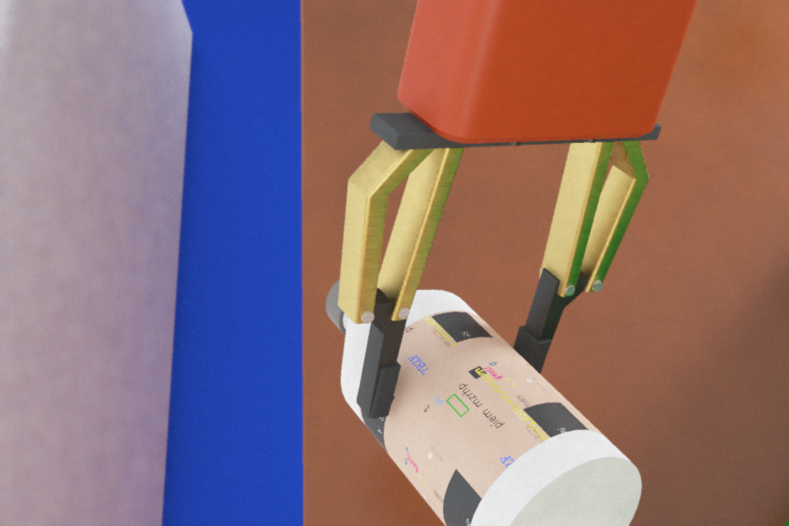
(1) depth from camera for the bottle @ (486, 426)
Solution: 37.8 cm.
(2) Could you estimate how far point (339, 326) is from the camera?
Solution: 47.7 cm.
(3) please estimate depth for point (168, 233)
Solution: 147.1 cm.
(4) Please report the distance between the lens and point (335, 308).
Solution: 47.5 cm.
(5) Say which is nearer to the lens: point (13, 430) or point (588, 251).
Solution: Point (588, 251).
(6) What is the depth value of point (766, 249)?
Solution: 62.2 cm.
